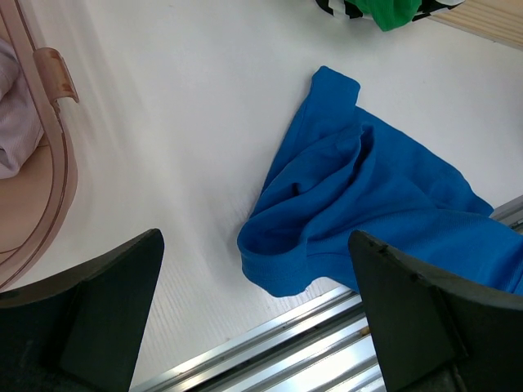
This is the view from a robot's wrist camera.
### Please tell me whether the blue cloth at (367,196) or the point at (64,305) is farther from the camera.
The blue cloth at (367,196) is further away.

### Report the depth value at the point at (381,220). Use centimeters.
The depth is 29.8 cm.

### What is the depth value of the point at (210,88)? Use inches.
Approximately 13.4 in.

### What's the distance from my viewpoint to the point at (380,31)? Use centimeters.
Maybe 37.8 cm.

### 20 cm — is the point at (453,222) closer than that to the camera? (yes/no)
No.

